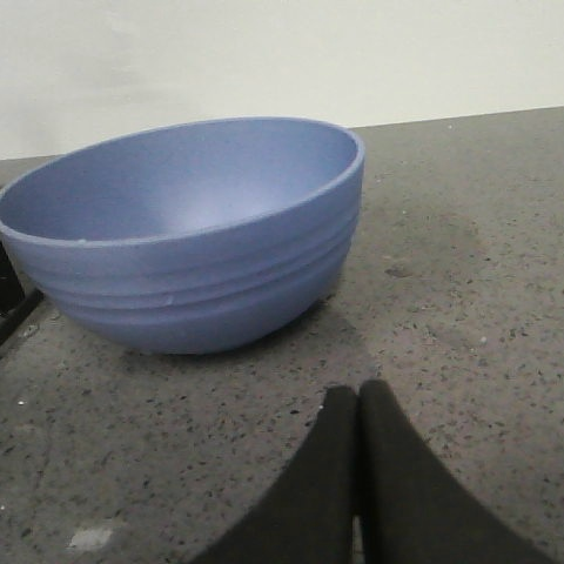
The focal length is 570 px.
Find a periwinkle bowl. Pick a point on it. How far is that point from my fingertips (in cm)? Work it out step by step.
Where the fingertips would meet: pixel (363, 426), depth ≈ 11.7 cm
Periwinkle bowl: pixel (185, 240), depth ≈ 17.7 cm
Ahead = object depth − fingertip depth = 17.7 − 11.7 = 6.0 cm
Right of the fingertips ≈ -5.4 cm
Down from the fingertips ≈ -4.1 cm
Straight-line distance = √(ahead² + right² + down²) = √(6.0² + (-5.4)² + (-4.1)²) = 9.1 cm
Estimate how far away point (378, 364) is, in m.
0.230
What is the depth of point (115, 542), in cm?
17.0
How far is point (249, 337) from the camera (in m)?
0.227
